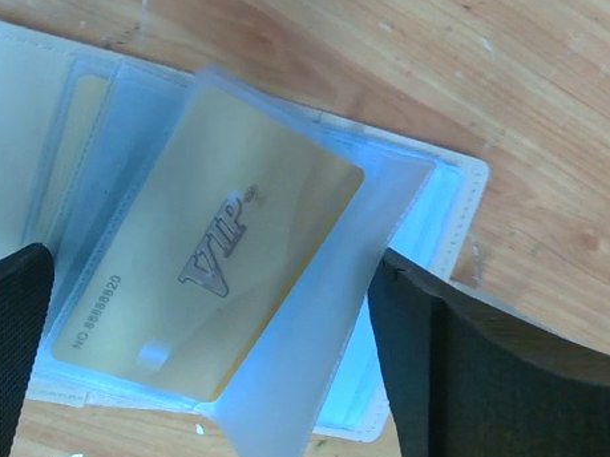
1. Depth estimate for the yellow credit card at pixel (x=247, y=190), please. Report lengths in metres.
Around 0.14 metres.
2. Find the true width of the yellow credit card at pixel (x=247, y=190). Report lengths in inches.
Just about 2 inches.
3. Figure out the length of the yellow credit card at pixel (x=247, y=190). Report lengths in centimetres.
close to 8 centimetres
